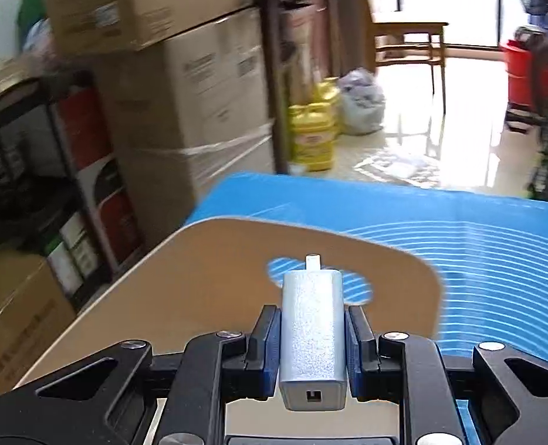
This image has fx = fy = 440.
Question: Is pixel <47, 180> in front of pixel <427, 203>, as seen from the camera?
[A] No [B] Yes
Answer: [A]

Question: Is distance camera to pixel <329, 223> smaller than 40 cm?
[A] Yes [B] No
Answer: [B]

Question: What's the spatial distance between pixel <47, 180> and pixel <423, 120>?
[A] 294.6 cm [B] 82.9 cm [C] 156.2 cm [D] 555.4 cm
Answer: [C]

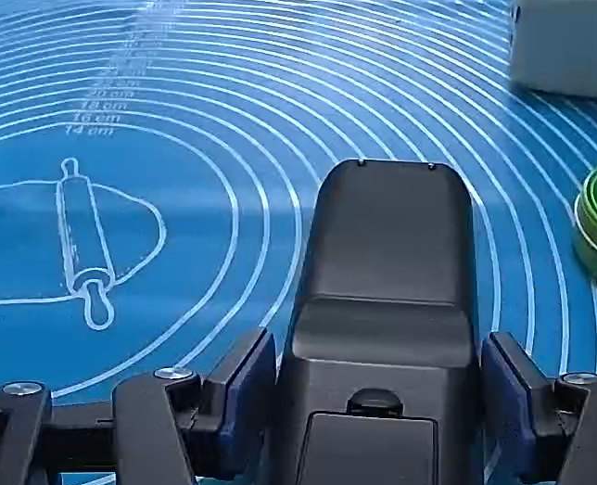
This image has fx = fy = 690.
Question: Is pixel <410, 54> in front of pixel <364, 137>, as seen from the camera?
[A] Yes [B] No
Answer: [B]

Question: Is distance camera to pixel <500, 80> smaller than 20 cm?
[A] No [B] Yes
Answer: [A]

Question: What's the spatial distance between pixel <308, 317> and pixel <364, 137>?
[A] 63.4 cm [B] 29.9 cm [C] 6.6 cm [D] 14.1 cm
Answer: [D]

